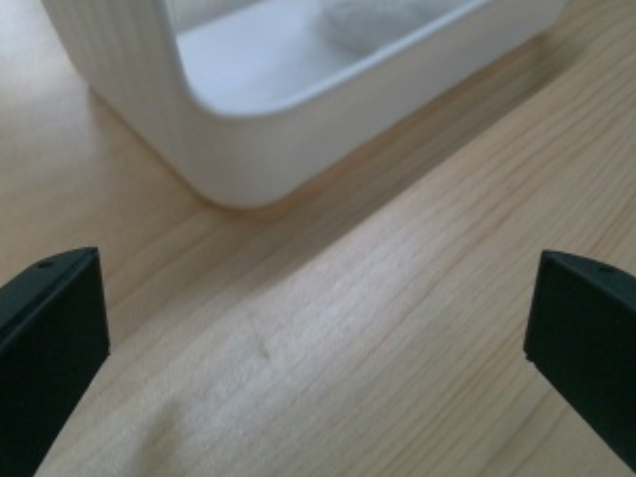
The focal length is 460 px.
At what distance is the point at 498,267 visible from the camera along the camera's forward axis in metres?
0.16

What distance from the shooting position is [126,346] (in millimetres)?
134

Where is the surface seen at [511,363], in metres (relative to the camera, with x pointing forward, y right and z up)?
(0.142, 0.057, -0.037)

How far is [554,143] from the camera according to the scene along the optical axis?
7.92 inches

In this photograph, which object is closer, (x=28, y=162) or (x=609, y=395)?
(x=609, y=395)

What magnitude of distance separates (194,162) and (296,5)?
148 millimetres

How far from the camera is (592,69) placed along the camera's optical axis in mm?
236

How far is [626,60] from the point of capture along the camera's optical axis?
24.3cm

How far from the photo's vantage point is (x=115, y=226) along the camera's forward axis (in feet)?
0.52

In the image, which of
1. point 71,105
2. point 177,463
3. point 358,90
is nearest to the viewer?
point 177,463

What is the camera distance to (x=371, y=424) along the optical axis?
5.01 inches

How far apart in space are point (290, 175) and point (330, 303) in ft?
0.14

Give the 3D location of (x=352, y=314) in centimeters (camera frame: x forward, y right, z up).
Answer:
(14.6, 1.0, -2.4)

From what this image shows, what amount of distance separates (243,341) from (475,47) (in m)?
0.14

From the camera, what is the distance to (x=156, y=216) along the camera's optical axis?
163mm

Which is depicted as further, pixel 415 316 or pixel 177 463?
pixel 415 316

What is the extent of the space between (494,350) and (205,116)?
0.11 metres

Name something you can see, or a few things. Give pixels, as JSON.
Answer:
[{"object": "jar", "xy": [377, 5]}]
